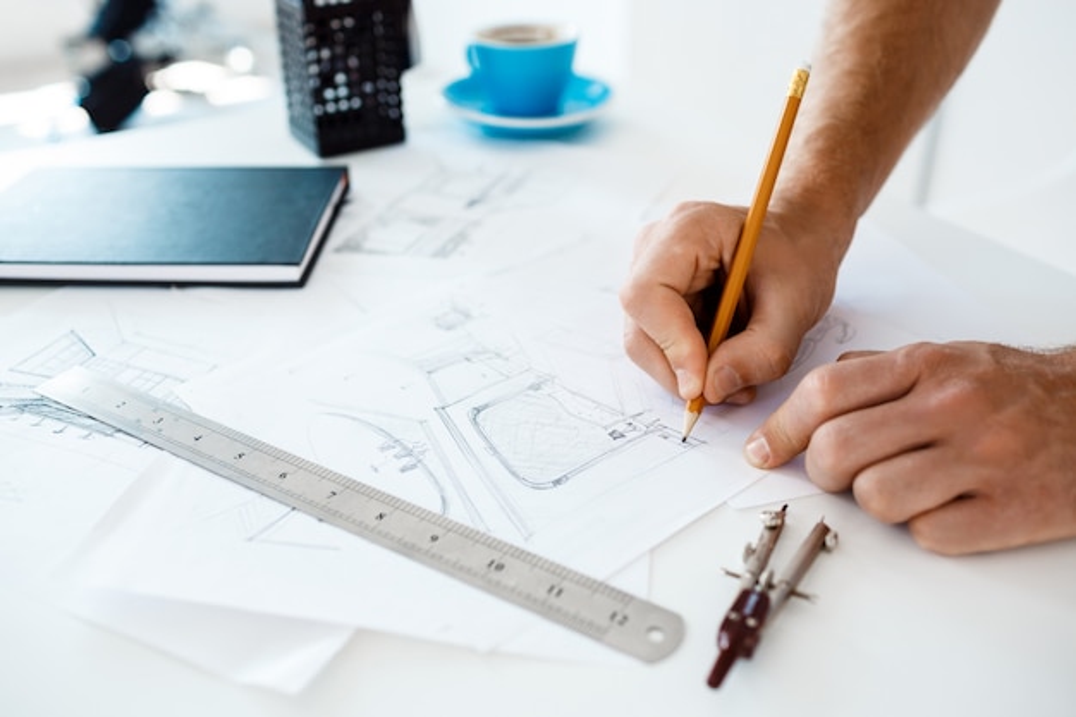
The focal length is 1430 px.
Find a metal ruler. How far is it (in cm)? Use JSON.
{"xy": [384, 518], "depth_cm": 62.6}
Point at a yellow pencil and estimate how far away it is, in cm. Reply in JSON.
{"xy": [750, 232], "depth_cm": 69.3}
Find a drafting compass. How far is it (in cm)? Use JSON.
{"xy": [764, 590], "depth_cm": 58.8}
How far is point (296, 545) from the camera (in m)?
0.615
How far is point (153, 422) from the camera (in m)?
0.686
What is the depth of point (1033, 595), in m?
0.597
